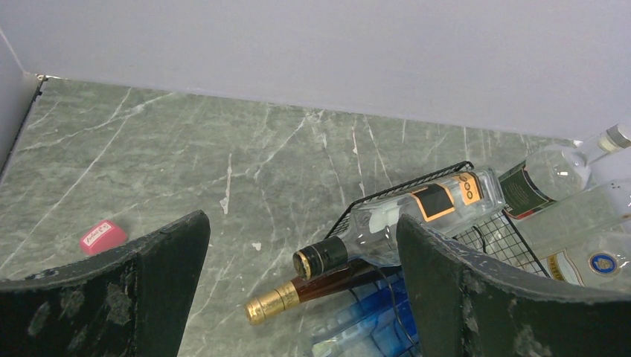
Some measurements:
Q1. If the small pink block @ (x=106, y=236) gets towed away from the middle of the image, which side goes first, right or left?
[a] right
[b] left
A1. [b]

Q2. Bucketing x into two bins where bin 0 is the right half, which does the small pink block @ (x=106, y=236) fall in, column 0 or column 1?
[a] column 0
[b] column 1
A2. [b]

